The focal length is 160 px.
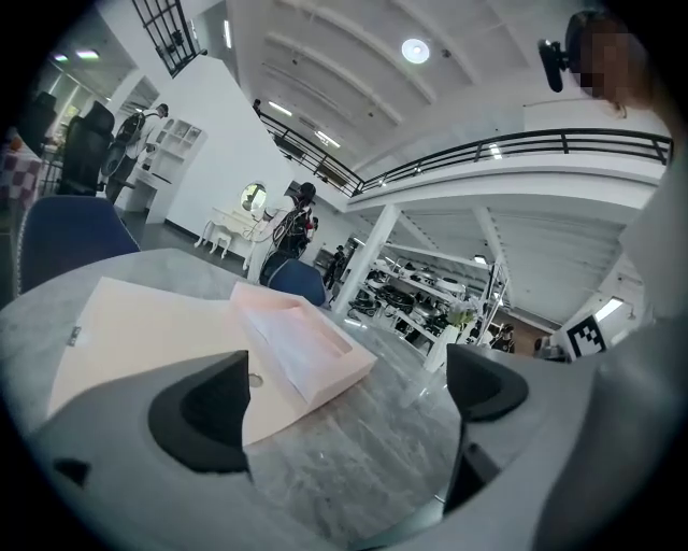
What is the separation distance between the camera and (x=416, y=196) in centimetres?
238.1

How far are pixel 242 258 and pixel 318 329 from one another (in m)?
3.279

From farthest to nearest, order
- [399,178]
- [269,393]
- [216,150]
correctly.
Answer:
[399,178], [216,150], [269,393]

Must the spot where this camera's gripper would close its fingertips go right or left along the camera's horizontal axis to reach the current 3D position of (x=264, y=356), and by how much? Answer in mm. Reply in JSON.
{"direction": "left", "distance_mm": 161}

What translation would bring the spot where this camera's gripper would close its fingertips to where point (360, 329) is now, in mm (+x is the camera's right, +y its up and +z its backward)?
(48, -210, -605)

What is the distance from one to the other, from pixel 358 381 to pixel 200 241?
126.34 inches

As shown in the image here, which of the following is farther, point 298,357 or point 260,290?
point 260,290

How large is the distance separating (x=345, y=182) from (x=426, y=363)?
5563mm

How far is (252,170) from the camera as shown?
8.506ft

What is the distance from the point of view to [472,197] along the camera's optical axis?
160.2 cm

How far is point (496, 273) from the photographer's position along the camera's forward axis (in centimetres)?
117.0

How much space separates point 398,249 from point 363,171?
19.526 feet

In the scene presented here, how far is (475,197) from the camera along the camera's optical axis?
5.149 feet

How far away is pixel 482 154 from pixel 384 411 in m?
3.404

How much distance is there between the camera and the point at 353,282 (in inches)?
115.50

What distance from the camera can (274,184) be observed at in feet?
9.386

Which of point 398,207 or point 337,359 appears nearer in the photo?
point 337,359

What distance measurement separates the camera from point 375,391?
1.083 feet

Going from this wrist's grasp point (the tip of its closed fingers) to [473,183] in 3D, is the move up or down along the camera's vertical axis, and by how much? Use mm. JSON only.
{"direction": "up", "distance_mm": 1155}

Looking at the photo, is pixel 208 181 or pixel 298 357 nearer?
pixel 298 357

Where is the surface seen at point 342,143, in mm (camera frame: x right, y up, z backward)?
(-288, 6130, -6567)

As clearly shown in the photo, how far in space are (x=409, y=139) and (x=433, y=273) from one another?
4373mm

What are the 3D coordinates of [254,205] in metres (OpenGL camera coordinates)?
(-1.848, 1.320, -2.801)

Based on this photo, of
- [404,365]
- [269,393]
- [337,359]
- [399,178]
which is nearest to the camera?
[269,393]

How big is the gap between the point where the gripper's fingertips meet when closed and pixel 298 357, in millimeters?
244

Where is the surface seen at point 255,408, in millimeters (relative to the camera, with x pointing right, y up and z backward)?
(-124, -181, -161)

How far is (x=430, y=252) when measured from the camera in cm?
197.8
